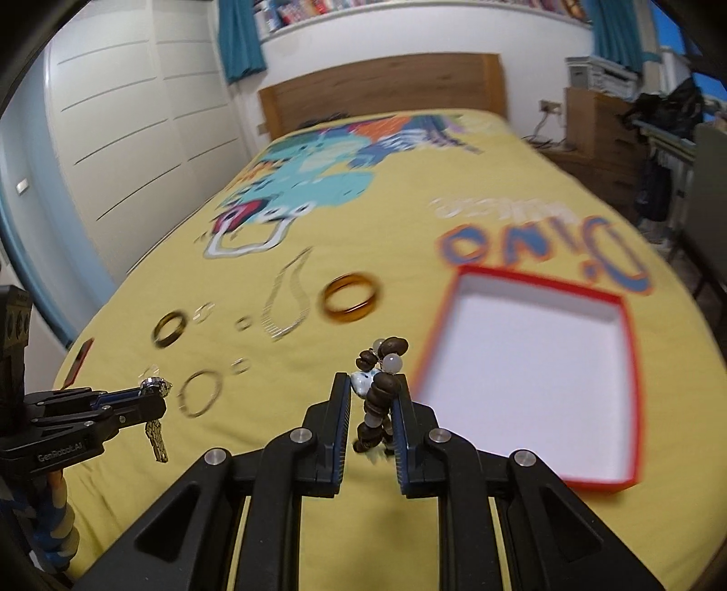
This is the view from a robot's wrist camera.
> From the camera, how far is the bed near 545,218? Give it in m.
0.404 metres
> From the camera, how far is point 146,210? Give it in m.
0.985 metres
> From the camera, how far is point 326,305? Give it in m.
0.343 metres
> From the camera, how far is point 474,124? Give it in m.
1.031 metres
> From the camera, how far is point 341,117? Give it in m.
1.452 metres
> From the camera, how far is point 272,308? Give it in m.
0.363 metres
